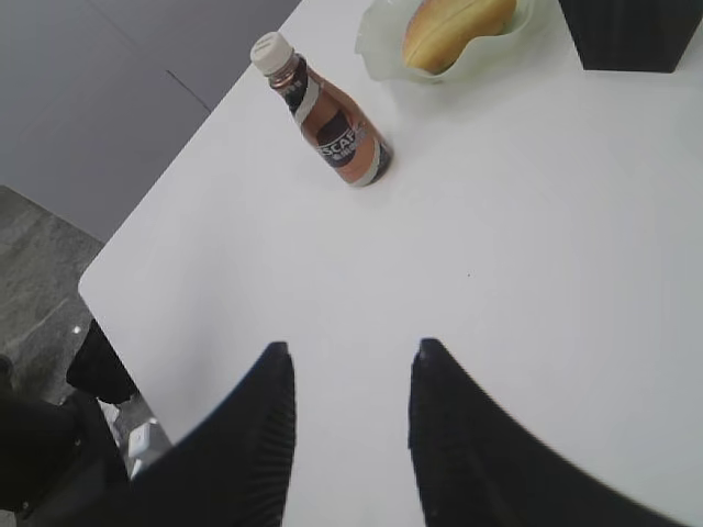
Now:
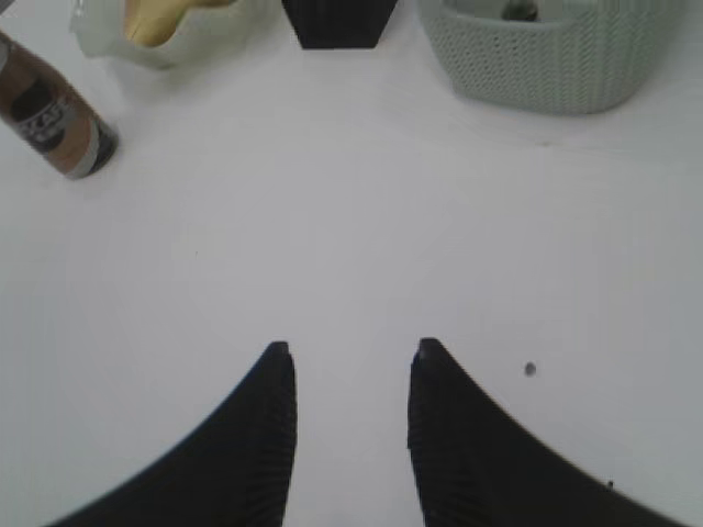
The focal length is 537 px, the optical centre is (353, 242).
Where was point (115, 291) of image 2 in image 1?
[392, 301]
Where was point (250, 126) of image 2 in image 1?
[522, 153]
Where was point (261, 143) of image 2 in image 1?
[533, 172]
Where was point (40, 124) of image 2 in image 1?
[337, 147]
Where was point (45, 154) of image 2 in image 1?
[337, 168]
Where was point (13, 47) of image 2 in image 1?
[322, 85]
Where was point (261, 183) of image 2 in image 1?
[532, 216]
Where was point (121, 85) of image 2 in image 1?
[395, 97]
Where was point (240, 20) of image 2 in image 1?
[518, 38]
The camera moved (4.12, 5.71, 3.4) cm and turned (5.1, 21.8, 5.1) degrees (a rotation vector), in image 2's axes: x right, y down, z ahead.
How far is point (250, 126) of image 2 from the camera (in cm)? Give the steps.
Same point in image 1: (522, 153)
Lens distortion: small
Corrected for the turn = (522, 153) rotated by (-5.1, -21.8, -5.1) degrees = (306, 200)
Parallax in y = 200 - 126 = 74 px
Pixels from centre = 200 - 242 = -42 px
Depth = (focal length · move down - pixels from centre · move ahead) / parallax = (537 · 5.71 - (-42) · 3.4) / 74 = (3066.27 - (-142.8)) / 74 = 3209.07 / 74 = 43.4 cm
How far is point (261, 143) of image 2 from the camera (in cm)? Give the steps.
Same point in image 1: (533, 172)
Lens distortion: small
Corrected for the turn = (533, 172) rotated by (-5.1, -21.8, -5.1) degrees = (318, 217)
Parallax in y = 217 - 143 = 74 px
Pixels from centre = 217 - 242 = -25 px
Depth = (focal length · move down - pixels from centre · move ahead) / parallax = (537 · 5.71 - (-25) · 3.4) / 74 = (3066.27 - (-85)) / 74 = 3151.27 / 74 = 42.6 cm
